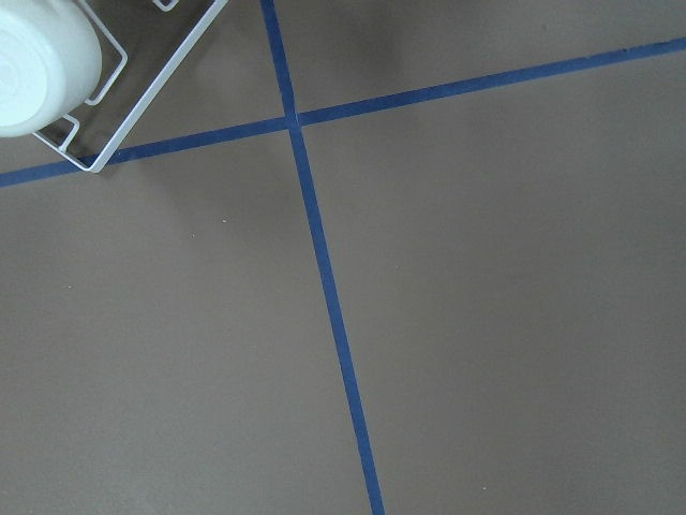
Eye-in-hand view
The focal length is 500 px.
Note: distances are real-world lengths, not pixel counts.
the spot at 210,432 → the spot at 462,215 length	25.5 cm.
the spot at 462,215 z-depth	38.2 cm.
depth to the spot at 254,421	38.4 cm.
the spot at 504,313 distance to camera	38.9 cm.
the spot at 257,488 depth (from camera)	38.8 cm.
